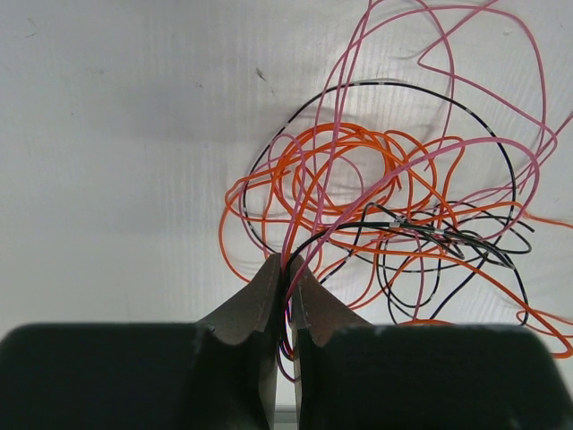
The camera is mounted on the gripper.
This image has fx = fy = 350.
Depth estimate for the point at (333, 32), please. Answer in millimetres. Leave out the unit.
178
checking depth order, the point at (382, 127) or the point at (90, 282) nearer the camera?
point at (382, 127)
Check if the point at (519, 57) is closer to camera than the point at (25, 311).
Yes
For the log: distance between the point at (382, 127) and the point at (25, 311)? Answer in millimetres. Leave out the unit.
273
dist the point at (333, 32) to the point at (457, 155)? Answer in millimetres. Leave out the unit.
104
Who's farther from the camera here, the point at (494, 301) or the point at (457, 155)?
point at (494, 301)
